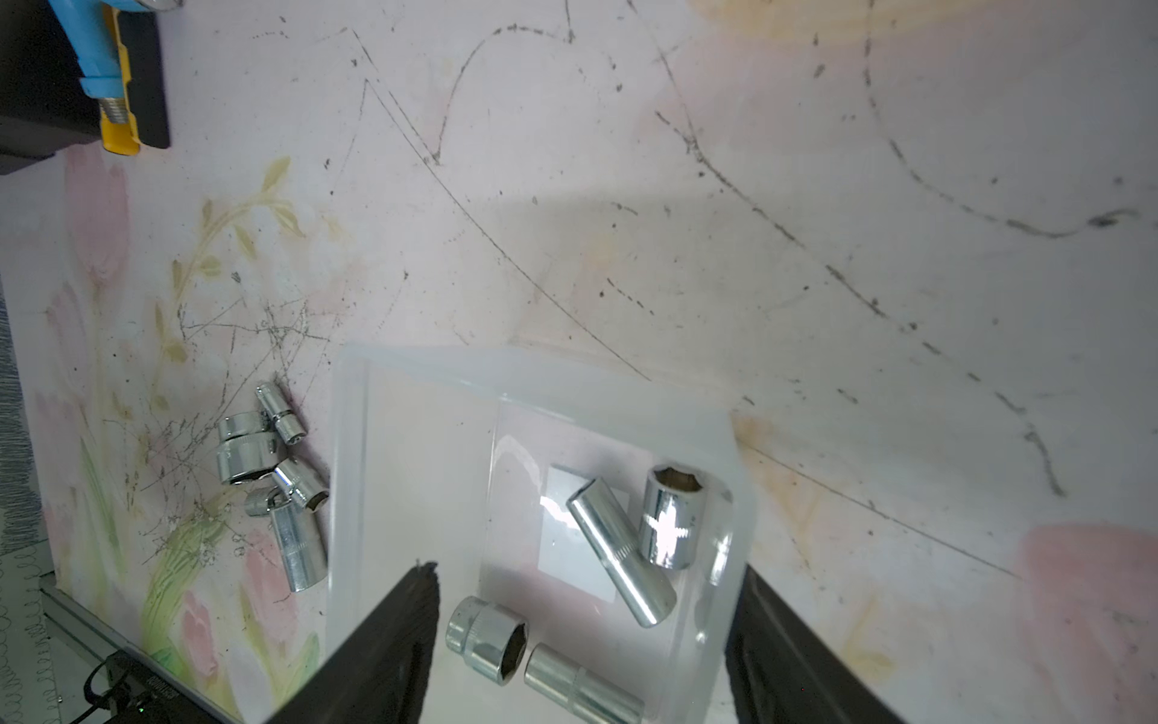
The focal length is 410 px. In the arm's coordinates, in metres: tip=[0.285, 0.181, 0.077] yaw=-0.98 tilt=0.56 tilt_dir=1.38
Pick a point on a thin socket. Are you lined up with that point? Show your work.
Thin socket: pixel (645, 589)
Going straight down, the gripper lands at: (638, 494)
Offset right in the picture ≈ 0.002 m
Offset up in the picture ≈ -0.033 m
Picture right, in the arm's axes = (cos(yaw), sin(yaw)) = (cos(-0.98), sin(-0.98)) = (0.557, -0.830)
Picture up, in the arm's axes = (-sin(yaw), cos(yaw)) = (0.830, 0.557)
Move = offset right × picture right + offset up × picture up = 0.002 × (0.557, -0.830) + (-0.033) × (0.830, 0.557) = (-0.026, -0.020) m
New position = tip + move = (0.285, 0.181) + (-0.026, -0.020) = (0.259, 0.161) m
Distance to move = √((-0.026)² + (-0.020)²) = 0.033 m
Lined up (within 0.02 m)? 0.033 ≥ 0.02, so no
